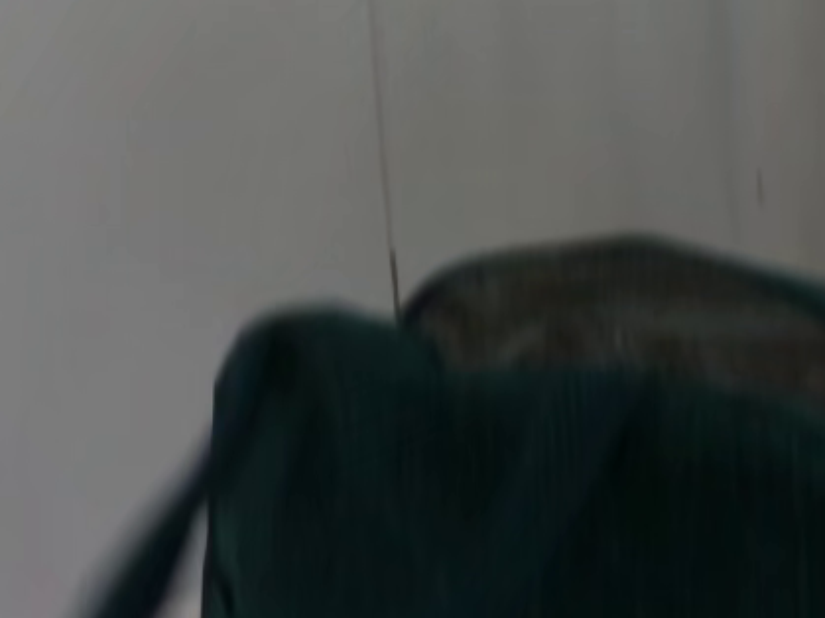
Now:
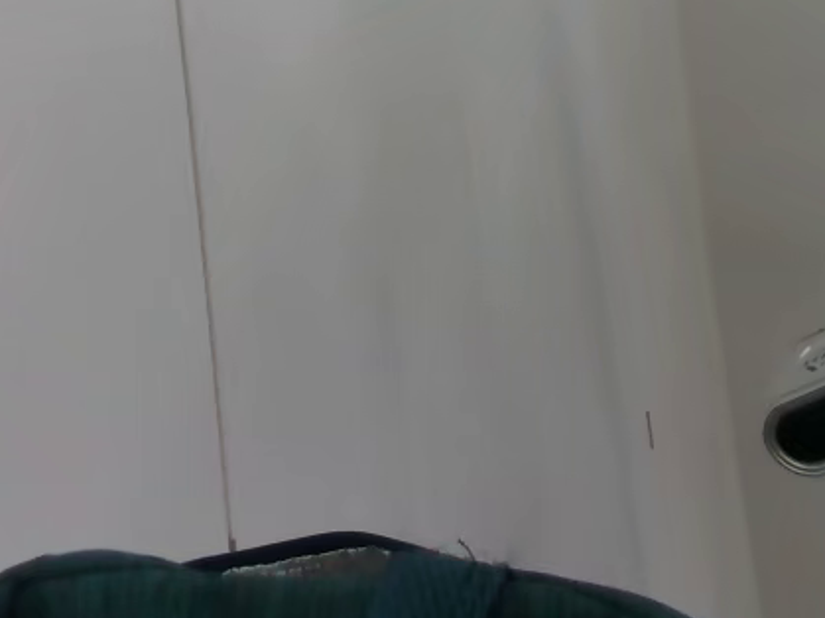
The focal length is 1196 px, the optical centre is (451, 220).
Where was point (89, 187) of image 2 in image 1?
out of view
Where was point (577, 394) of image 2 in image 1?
[701, 136]
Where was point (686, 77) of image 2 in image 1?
out of view
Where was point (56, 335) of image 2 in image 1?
[258, 54]
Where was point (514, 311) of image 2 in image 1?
[649, 53]
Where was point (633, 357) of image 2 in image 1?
[755, 103]
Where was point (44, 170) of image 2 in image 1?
out of view
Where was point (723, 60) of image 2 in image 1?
out of view
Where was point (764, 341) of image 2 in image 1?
out of view
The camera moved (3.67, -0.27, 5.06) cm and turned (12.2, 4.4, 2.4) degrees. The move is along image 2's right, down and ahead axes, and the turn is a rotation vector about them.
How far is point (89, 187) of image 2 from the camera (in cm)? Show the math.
Match in image 1: out of view, so can't triangulate
Estimated depth ≈ 59.6 cm
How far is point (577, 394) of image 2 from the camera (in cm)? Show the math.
Match in image 1: (701, 136)
Lens distortion: small
With the camera's turn undone = (701, 136) rotated by (-12.2, -4.4, -2.4) degrees = (609, 383)
Parallax in x = 609 - 577 = 32 px
Pixels from centre = 609 - 451 = 158 px
Depth = (focal length · move right - pixels from centre · move ahead) / parallax = (1196 · 3.67 - 158 · 5.06) / 32 = (4389.32 - 799.48) / 32 = 3589.84 / 32 = 112.2 cm
